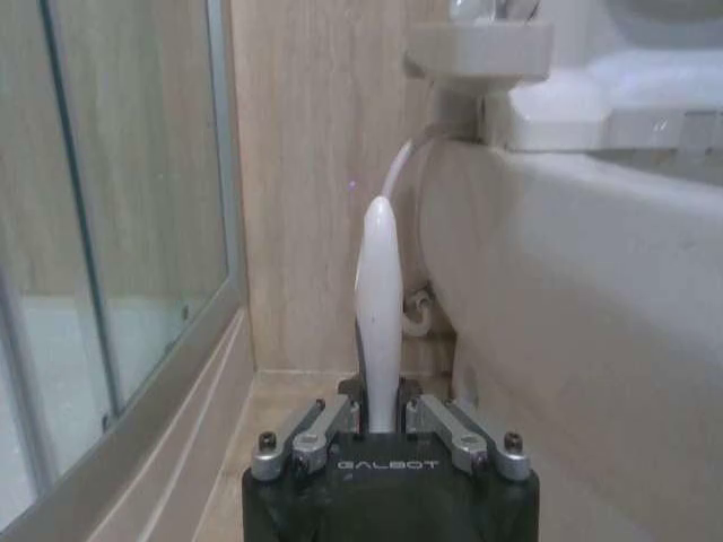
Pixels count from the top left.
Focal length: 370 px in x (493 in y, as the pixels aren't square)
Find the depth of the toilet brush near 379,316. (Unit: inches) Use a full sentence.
Along the camera's viewing axis, the toilet brush near 379,316 is 6.2 inches out.
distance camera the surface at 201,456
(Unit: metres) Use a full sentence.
Measured from the camera, the surface at 201,456 is 0.577 metres away.
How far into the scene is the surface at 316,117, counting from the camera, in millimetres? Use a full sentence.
The estimated depth of the surface at 316,117 from the camera is 680 millimetres.
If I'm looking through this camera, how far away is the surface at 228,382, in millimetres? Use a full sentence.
Measured from the camera, the surface at 228,382 is 704 millimetres away.
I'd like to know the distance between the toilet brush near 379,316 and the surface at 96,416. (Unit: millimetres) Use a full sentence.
The estimated distance from the surface at 96,416 to the toilet brush near 379,316 is 387 millimetres.
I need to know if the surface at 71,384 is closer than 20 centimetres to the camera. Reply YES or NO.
NO
